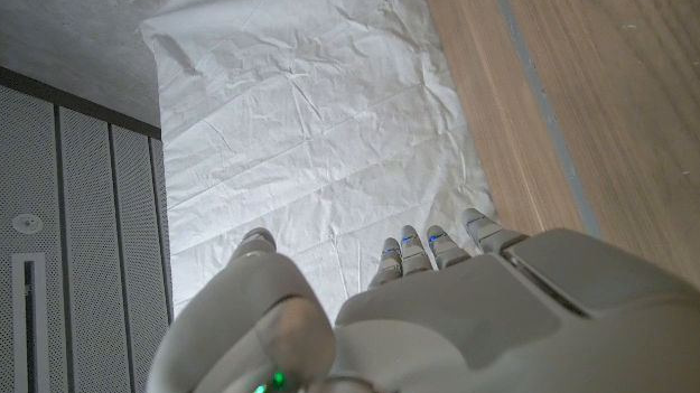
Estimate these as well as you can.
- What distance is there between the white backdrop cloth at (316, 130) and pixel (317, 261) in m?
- roughly 0.289 meters
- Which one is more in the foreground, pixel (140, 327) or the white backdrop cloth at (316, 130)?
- the white backdrop cloth at (316, 130)
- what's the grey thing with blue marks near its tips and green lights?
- a robot hand
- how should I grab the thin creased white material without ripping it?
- Pinch a loose edge gently and lift slowly, without yanking it.
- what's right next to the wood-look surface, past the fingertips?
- a wrinkled white sheet
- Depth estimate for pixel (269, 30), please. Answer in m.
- roughly 0.721 meters
